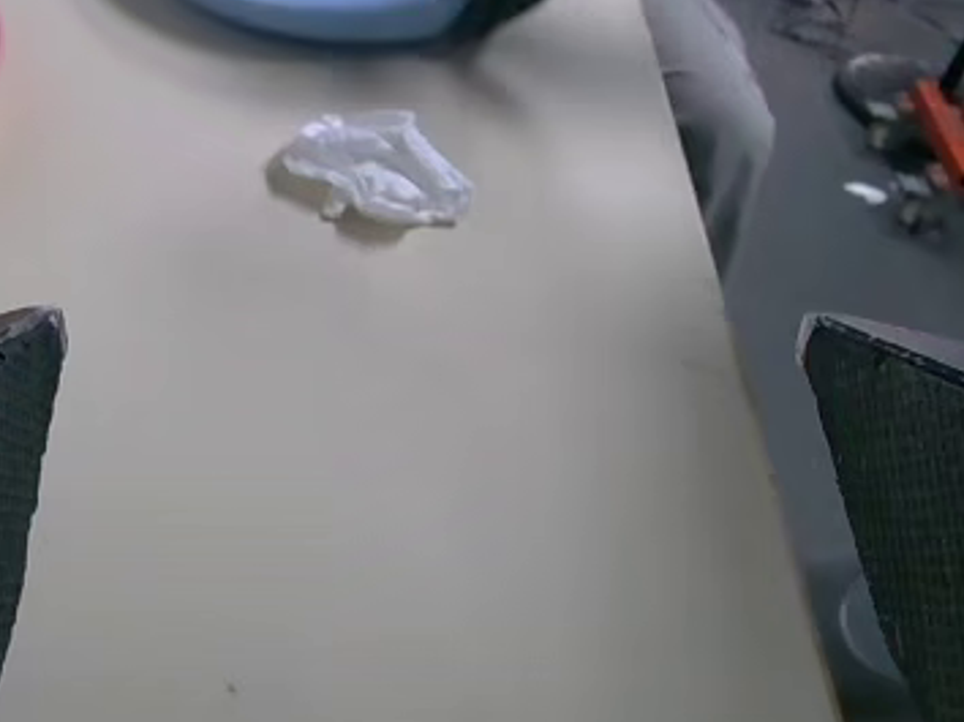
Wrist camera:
Does the white tissue at column 377, row 167 measure wider than 40 millimeters across?
Answer:
Yes.
